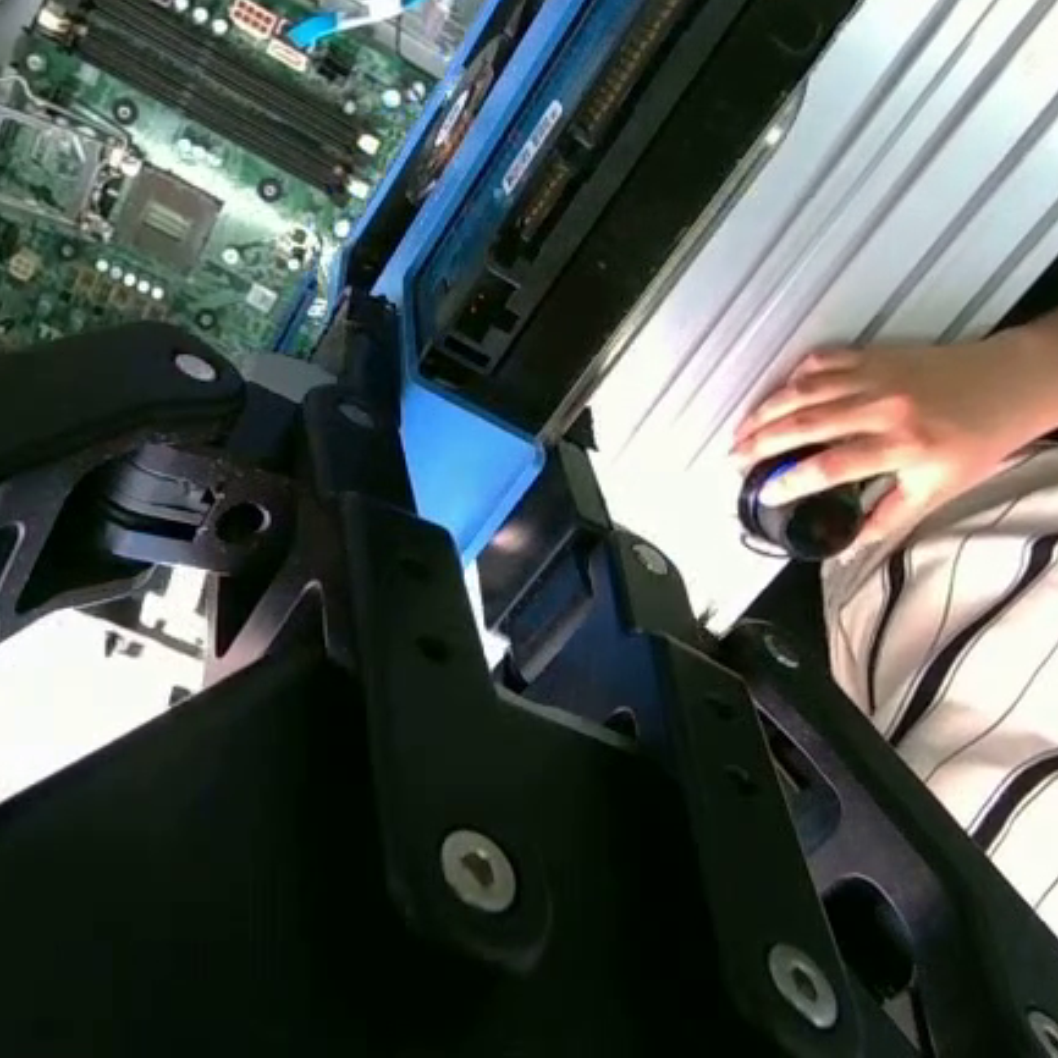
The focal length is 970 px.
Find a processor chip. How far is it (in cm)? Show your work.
Location: (169, 216)
Edges: (128, 199), (207, 238)
Apparent size = √((207 − 128)² + (238 − 199)²) = 88 px
Physical size ≈ 4.1 cm
Distance from the camera = focal length × physical size ÷ apparent size = 970 × 4.1 ÷ 88 = 45.2 cm
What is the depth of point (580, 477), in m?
0.138
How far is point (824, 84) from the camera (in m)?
0.460
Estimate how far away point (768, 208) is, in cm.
48.9
